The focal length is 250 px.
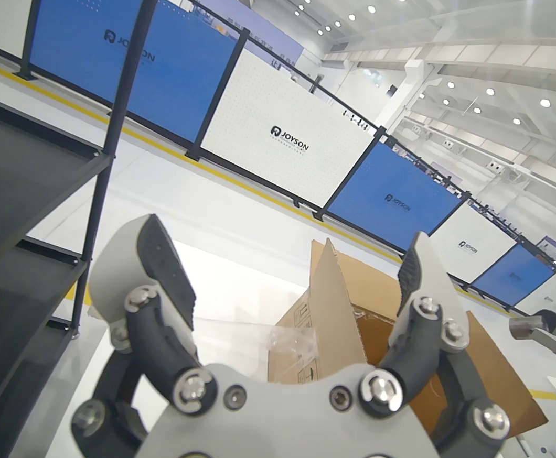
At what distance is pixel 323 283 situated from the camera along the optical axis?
389 mm

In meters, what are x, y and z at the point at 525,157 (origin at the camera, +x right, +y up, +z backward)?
(5.807, 1.678, -5.278)

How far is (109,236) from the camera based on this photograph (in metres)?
1.34

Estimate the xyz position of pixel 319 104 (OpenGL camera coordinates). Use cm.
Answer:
(37.9, 113.2, -221.5)

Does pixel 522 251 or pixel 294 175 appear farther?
pixel 522 251

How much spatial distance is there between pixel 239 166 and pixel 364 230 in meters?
1.67

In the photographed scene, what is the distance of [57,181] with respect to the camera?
422 mm

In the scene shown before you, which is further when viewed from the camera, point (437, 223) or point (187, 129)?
point (437, 223)

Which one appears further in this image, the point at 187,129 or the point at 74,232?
the point at 187,129

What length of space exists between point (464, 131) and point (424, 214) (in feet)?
15.63

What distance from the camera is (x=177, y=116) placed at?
7.461 feet

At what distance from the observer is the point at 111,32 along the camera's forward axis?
6.127ft

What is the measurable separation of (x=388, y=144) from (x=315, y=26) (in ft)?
17.29

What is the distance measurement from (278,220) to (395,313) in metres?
1.89

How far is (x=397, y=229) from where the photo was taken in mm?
3050

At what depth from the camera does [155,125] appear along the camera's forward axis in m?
2.32

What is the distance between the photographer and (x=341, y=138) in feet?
7.86

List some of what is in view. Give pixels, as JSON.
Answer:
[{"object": "black shelf", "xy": [9, 165]}]
